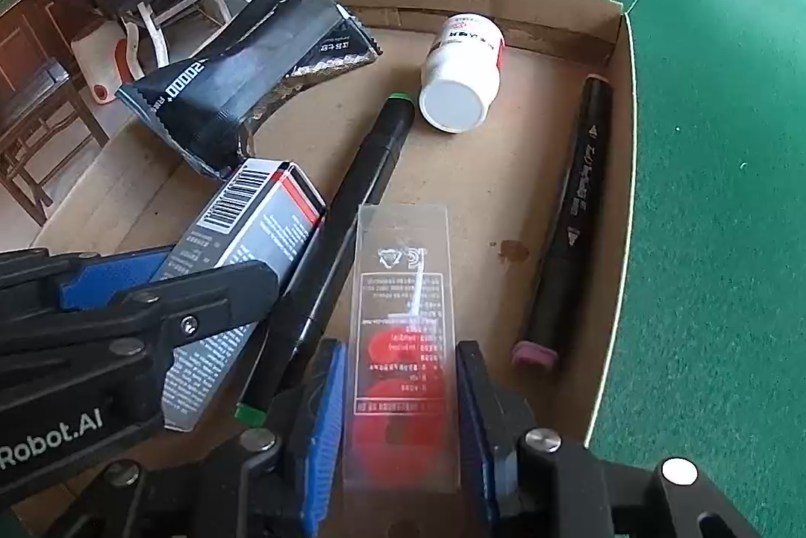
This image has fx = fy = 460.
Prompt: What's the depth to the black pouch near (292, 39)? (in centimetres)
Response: About 17.6 cm.

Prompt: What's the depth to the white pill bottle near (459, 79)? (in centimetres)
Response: About 16.8 cm.

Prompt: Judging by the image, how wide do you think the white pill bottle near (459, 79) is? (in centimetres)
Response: About 3.2 cm.

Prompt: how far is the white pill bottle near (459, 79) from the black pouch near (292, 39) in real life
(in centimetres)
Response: About 7.1 cm.

